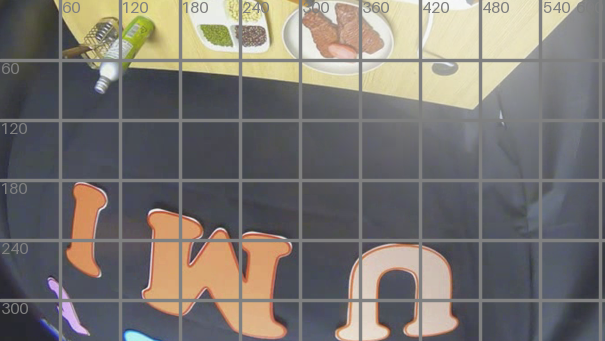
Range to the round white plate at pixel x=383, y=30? Depth: 40.1 centimetres.
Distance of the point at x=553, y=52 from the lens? I'd say 55.3 centimetres.
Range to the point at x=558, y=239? The depth is 54.6 centimetres.
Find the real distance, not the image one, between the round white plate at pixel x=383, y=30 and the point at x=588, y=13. My estimate is 70.9 centimetres.
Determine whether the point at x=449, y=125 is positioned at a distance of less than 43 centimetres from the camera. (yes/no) No.
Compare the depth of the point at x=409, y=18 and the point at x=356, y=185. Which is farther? The point at x=356, y=185 is more distant.
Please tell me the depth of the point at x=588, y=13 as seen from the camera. 39.8 centimetres from the camera.
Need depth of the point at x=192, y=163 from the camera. About 70.1 centimetres.
